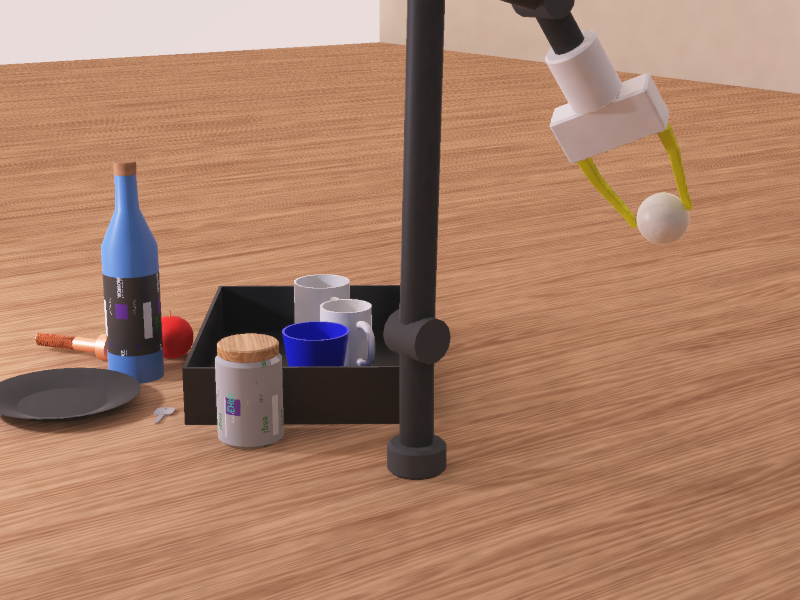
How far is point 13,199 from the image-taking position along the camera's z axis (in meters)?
3.117

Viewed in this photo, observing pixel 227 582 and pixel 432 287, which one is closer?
pixel 227 582

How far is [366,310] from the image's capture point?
1865mm

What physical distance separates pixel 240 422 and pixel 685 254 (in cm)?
123.6

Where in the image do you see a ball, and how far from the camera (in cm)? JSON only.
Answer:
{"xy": [662, 218], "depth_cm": 171.5}

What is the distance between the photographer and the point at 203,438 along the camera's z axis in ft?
5.471

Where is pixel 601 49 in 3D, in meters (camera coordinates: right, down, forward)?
(0.239, -0.297, 1.618)

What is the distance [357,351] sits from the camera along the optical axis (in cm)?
186.9

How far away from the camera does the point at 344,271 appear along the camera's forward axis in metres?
2.466

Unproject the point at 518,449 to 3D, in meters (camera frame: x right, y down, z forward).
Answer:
(0.142, 0.179, 1.630)

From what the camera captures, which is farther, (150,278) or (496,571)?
(150,278)

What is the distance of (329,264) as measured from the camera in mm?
2517

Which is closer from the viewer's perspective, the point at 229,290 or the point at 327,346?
the point at 327,346

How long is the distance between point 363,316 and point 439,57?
51.4 centimetres

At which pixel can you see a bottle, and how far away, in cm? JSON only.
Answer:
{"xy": [131, 285], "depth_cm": 182.8}

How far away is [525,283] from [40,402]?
928 mm

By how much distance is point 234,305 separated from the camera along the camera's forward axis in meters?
2.081

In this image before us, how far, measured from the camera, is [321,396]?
5.590 ft

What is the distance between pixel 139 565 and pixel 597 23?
190.96 inches
